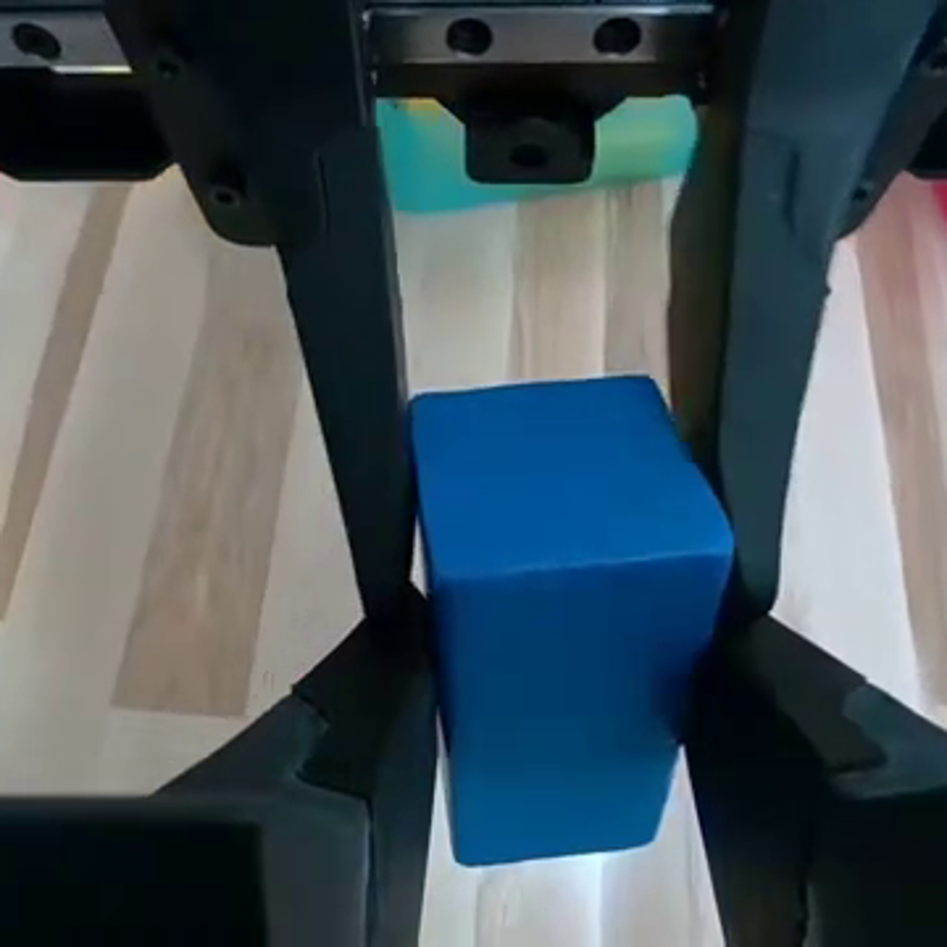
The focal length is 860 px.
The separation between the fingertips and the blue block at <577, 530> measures 3.0 centimetres.
